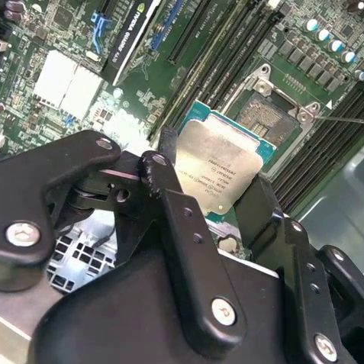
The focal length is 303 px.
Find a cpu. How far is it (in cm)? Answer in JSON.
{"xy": [217, 171], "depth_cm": 14.5}
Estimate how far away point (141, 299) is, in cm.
6.3
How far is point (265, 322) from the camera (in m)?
0.07
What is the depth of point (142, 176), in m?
0.10
